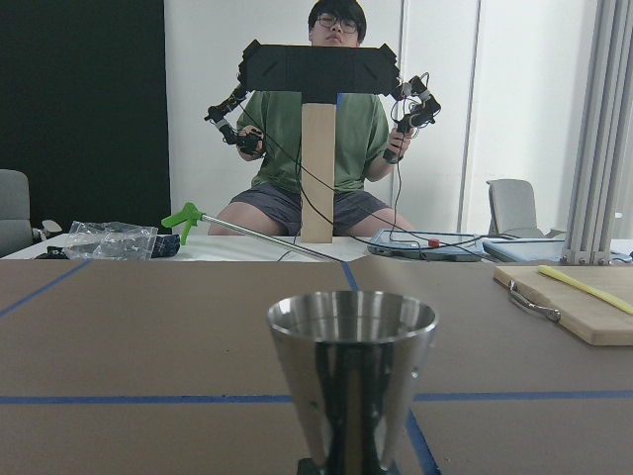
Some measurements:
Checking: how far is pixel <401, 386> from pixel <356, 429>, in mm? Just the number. 19
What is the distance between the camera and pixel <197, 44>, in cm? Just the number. 243.8
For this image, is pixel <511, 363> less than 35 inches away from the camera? Yes
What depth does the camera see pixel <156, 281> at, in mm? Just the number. 630
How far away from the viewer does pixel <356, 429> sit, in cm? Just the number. 14.4
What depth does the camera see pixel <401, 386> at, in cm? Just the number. 14.5
